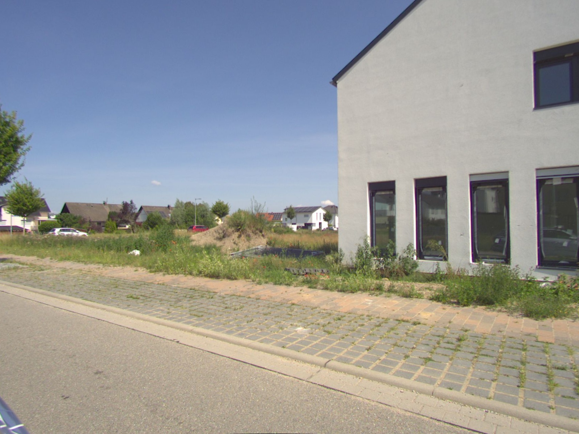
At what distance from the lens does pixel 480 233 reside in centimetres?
970

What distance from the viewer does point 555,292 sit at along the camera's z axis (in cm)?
607

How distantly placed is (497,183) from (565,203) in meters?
4.66

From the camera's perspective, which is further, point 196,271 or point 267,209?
point 267,209

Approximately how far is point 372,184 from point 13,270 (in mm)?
11718

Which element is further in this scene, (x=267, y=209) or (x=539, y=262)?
(x=267, y=209)

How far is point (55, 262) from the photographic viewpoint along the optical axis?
13.6m

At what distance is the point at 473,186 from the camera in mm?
9659

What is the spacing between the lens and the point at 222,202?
61723 mm

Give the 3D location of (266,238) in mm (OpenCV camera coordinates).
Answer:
(-1116, 1001, 17695)

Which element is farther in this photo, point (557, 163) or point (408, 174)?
point (408, 174)

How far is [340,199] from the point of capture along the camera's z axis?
11.7 m

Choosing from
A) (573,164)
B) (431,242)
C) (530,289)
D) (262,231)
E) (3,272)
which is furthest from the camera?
(262,231)

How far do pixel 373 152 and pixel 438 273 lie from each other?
3.97 metres

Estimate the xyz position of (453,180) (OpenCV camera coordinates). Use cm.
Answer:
(434, -95, 980)

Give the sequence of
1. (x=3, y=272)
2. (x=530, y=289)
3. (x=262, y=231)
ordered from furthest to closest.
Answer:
(x=262, y=231) → (x=3, y=272) → (x=530, y=289)

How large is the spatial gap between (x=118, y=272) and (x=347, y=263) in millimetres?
6963

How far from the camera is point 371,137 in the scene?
11.2 metres

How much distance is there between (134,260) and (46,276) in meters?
3.88

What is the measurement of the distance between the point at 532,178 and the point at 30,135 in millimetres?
15687

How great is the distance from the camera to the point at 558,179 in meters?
8.69

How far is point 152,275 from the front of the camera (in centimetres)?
975

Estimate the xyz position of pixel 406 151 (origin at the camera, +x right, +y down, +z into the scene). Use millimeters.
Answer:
(3351, -1825, 10539)
